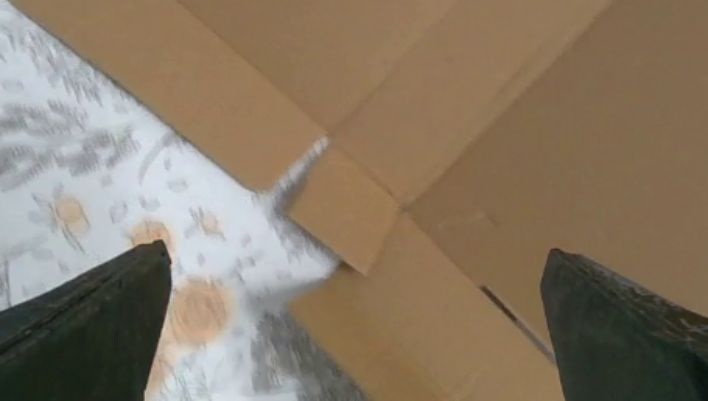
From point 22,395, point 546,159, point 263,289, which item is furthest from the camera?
point 546,159

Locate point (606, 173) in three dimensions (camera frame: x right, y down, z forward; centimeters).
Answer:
(13.3, -1.4, 34.9)

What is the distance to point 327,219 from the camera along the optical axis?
0.351 m

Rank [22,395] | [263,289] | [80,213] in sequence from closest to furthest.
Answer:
[22,395] → [80,213] → [263,289]

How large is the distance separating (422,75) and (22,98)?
196mm

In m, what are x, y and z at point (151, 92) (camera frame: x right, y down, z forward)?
(-0.099, -0.053, 0.328)

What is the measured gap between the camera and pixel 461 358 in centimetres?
34.9

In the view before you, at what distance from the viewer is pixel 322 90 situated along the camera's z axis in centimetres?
36.0

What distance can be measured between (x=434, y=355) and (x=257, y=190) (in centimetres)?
12.5

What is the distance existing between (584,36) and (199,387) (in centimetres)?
26.1

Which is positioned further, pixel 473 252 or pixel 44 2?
pixel 473 252

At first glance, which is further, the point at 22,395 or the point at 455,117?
the point at 455,117

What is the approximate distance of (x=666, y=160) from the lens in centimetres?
34.0

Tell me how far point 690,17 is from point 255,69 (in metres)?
0.225

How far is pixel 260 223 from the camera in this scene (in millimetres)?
340

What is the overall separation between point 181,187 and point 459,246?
6.03 inches

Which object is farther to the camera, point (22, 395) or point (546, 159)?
point (546, 159)

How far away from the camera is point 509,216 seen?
0.365 meters

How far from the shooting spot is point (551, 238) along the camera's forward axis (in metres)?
0.359

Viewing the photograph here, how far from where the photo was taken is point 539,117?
1.175 ft

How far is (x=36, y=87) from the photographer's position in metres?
0.302

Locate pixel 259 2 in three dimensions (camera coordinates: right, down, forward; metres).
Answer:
(-0.049, -0.103, 0.344)

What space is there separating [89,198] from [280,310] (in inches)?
4.13
